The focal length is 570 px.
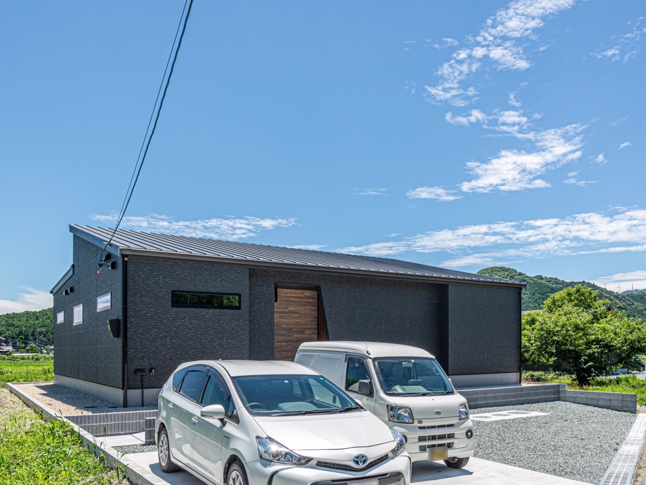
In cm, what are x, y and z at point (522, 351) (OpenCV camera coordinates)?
(785, 429, 2183)

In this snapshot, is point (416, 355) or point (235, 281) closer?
point (416, 355)

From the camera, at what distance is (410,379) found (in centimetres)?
824

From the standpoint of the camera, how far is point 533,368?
28711 mm

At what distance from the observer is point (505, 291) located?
66.7ft

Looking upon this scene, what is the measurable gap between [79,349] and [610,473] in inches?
599

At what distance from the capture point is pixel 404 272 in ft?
58.7

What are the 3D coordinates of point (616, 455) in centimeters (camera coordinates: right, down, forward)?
(464, 337, 868)

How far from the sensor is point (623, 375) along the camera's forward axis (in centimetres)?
2822

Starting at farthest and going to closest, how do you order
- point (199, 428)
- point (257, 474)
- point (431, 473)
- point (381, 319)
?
point (381, 319) > point (431, 473) > point (199, 428) > point (257, 474)

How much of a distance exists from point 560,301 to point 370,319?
33.9m

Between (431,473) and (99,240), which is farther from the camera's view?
(99,240)

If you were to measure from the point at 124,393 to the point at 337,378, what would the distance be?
6381 mm

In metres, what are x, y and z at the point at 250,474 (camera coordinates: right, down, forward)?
(-0.65, 2.09, 5.09)

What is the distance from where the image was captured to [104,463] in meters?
7.41

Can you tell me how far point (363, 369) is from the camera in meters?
8.15

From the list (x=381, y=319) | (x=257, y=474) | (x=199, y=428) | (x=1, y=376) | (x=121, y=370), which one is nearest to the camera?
(x=257, y=474)

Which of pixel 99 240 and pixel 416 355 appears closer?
pixel 416 355

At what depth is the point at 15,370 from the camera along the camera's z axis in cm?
3366

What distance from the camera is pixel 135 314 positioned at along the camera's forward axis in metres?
13.0

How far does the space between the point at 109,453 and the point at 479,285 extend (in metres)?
14.8

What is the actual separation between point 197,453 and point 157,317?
7506 mm

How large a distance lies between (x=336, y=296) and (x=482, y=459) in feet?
28.1
